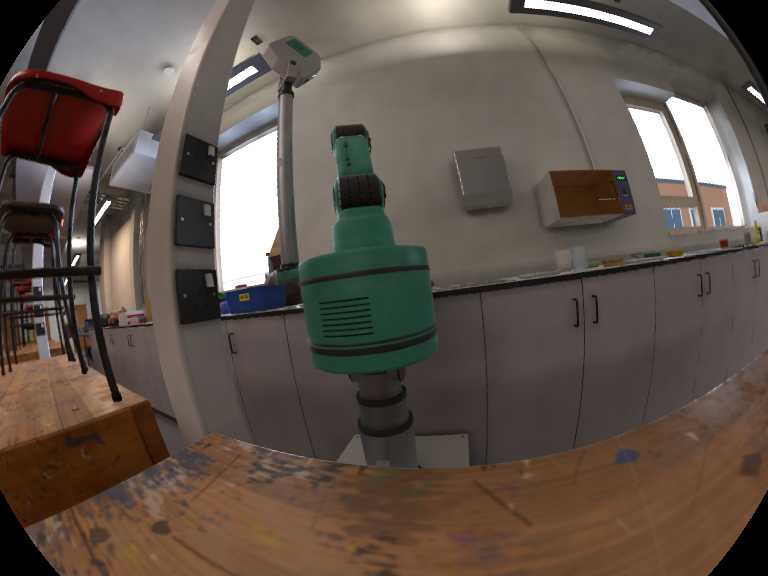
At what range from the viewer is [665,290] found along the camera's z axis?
0.653 meters

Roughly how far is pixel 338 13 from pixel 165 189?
205.2 centimetres

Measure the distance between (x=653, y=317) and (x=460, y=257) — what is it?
3.571ft

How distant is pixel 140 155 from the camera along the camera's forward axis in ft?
4.628

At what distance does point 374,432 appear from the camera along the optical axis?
0.615 metres

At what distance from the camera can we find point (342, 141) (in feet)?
2.414

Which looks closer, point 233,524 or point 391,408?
point 233,524

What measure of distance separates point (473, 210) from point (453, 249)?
0.867ft

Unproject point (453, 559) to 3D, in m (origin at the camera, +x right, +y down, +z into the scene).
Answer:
(0.035, 0.136, 0.076)

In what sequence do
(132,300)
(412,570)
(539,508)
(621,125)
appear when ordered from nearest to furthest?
(412,570), (539,508), (621,125), (132,300)

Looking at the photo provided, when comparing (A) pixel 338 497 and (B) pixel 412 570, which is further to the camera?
(A) pixel 338 497

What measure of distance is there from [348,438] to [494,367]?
2.321ft

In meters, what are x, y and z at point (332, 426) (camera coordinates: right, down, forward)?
(-0.234, 0.629, 1.059)

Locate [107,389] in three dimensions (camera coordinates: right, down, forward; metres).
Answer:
(-0.595, 0.218, 0.301)

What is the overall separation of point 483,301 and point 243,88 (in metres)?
2.722

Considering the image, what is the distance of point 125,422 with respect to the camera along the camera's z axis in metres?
0.233

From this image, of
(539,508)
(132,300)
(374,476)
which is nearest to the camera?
(539,508)

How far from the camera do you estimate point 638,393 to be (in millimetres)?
694

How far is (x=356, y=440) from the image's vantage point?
0.961 meters

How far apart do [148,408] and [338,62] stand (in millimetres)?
2493

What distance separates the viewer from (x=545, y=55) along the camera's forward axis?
117.6cm

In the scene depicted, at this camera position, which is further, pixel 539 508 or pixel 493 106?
pixel 493 106

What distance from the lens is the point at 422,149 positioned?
4.858 feet
